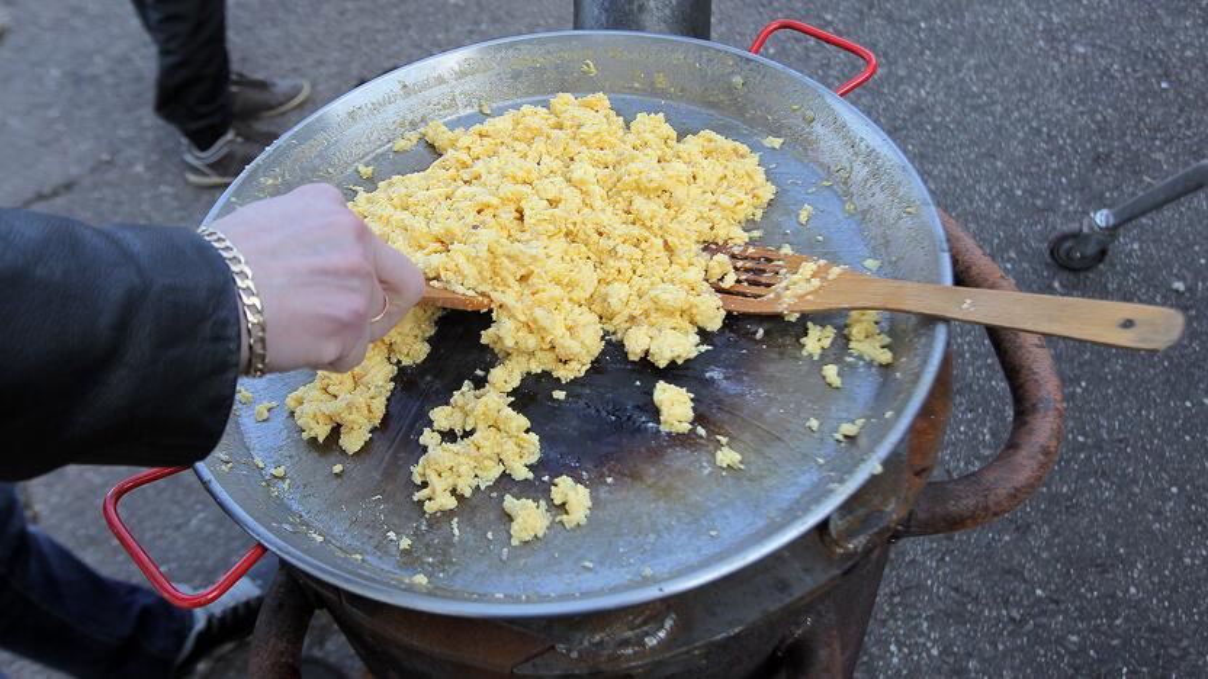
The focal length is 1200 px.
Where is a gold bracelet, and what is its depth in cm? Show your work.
Position in the image: (244, 298)
Edge pixels: (219, 231), (263, 373)
Apparent span = √((263 - 219)² + (373 - 231)²) = 149 px
Real span ≈ 7.2 cm
Depth = focal length × real span / apparent span = 1200 × 7.2 / 149 = 58.0 cm
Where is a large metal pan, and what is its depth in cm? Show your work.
Position in the image: (610, 404)
Edge pixels: (186, 601), (918, 177)
Apparent span = √((918 - 186)² + (601 - 177)²) = 846 px
Real span ≈ 49.8 cm
Depth = focal length × real span / apparent span = 1200 × 49.8 / 846 = 70.6 cm
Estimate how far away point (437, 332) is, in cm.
76.2
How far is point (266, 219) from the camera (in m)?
0.61
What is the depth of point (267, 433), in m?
0.74
